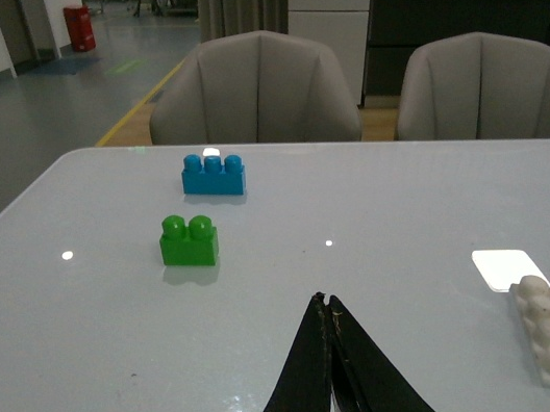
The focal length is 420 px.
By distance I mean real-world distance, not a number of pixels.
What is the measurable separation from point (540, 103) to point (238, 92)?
72.1 centimetres

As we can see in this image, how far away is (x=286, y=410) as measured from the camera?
0.214 feet

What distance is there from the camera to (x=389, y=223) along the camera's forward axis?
0.592 metres

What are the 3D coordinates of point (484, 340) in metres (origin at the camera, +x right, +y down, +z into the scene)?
(0.205, 0.132, 0.403)

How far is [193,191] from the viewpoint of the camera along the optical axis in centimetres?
66.5

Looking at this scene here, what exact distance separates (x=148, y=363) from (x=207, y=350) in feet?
0.184

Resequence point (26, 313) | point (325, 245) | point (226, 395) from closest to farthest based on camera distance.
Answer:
1. point (226, 395)
2. point (26, 313)
3. point (325, 245)

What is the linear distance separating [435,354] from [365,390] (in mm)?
368

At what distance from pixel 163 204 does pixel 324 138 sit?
0.468 meters

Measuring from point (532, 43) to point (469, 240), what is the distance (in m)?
0.698

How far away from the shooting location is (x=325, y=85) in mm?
949

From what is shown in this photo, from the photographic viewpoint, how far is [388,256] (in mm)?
525

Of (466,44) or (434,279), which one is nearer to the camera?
(434,279)

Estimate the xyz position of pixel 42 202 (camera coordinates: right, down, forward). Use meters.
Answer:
(-0.372, -0.006, 0.660)

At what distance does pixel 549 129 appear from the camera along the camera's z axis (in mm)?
988

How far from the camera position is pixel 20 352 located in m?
0.407

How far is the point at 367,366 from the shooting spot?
0.074 metres

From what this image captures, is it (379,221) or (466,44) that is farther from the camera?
(466,44)

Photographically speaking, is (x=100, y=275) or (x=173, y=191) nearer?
(x=100, y=275)

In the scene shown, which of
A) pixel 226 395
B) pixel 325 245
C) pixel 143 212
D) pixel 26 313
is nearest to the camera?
pixel 226 395

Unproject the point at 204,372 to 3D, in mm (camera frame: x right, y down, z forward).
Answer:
(-64, 153, 379)

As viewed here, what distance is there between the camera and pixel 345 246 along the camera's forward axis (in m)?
0.545

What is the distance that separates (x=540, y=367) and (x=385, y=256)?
201mm
